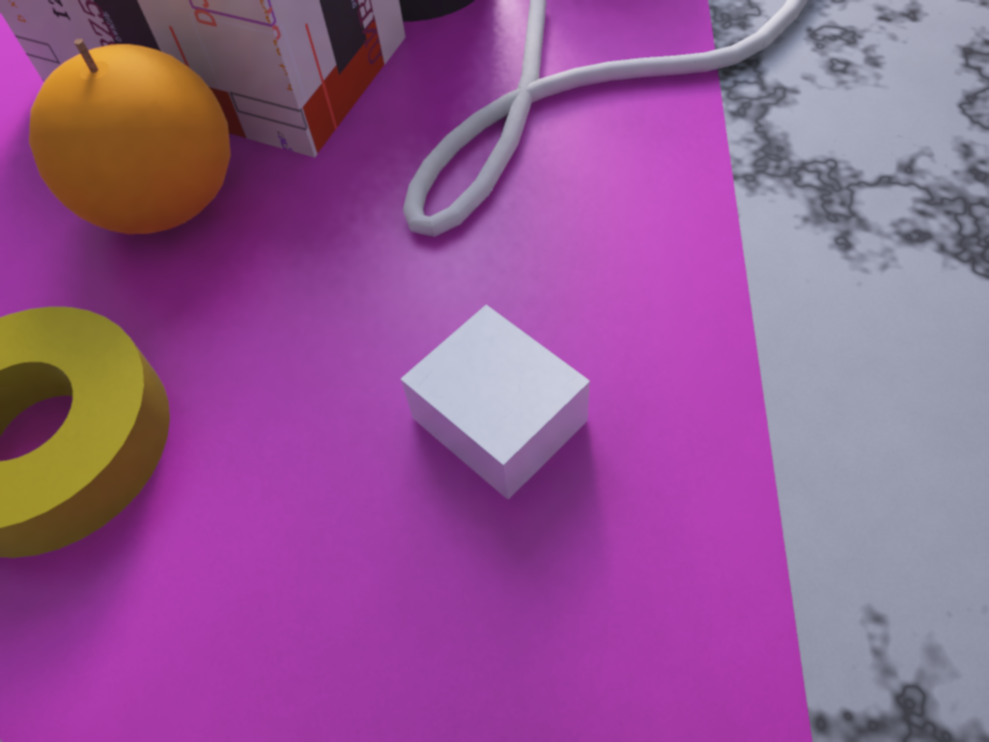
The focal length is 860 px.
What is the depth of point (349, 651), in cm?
21.4
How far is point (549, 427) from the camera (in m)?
0.224
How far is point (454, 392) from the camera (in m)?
0.228
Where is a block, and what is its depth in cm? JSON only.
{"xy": [497, 400], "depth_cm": 22.5}
